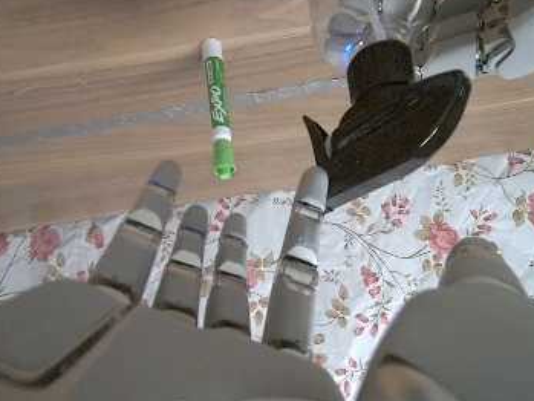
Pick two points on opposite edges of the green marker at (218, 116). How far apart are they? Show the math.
Real size ≈ 12.2 cm
Edge pixels: (210, 38), (225, 178)
Size in the image = √((225 − 210)² + (178 − 38)²) = 141 px
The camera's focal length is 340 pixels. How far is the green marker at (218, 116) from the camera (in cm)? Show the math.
Distance = focal length × real size ÷ size in the image = 340 × 12.2 ÷ 141 = 29.4 cm
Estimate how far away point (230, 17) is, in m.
0.287
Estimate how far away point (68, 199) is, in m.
0.548
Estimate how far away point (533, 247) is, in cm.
61.5
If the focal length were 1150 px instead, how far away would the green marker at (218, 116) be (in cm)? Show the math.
Distance = focal length × real size ÷ size in the image = 1150 × 12.2 ÷ 141 = 99.5 cm
